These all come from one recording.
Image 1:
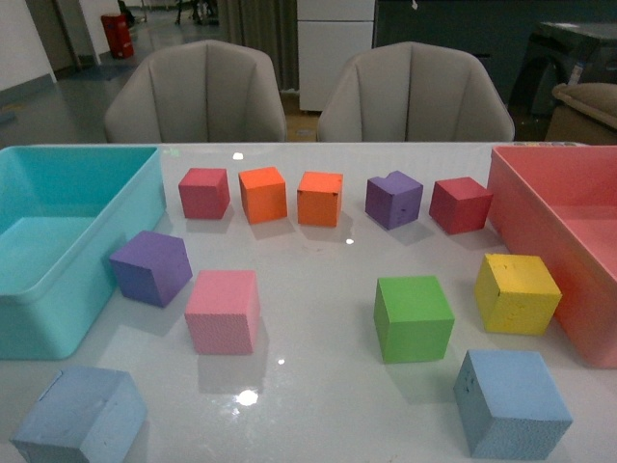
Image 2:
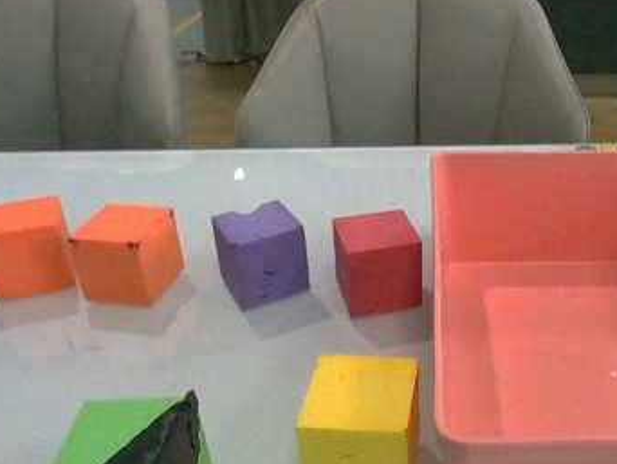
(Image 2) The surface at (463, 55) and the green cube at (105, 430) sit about 80.6 centimetres from each other.
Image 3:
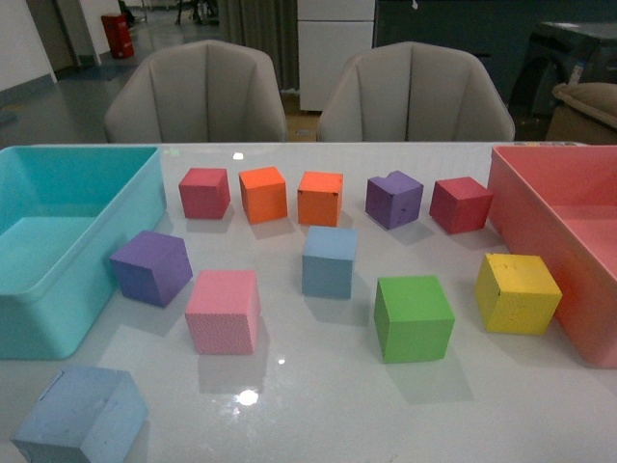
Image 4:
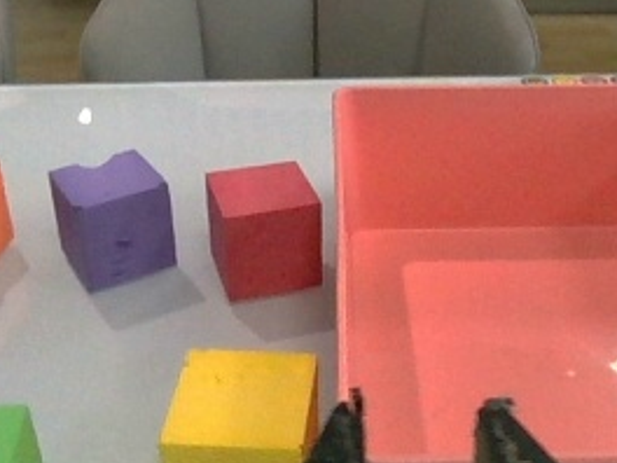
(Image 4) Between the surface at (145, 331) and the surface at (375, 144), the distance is 18.9 centimetres.
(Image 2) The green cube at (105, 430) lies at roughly 39.1 centimetres from the camera.
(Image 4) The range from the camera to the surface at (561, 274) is 58.6 centimetres.
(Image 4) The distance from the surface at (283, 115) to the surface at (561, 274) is 31.7 centimetres.
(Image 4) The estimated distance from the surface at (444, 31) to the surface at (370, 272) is 50.6 centimetres.
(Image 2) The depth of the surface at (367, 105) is 107.3 centimetres.
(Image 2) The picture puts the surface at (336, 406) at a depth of 39.3 centimetres.
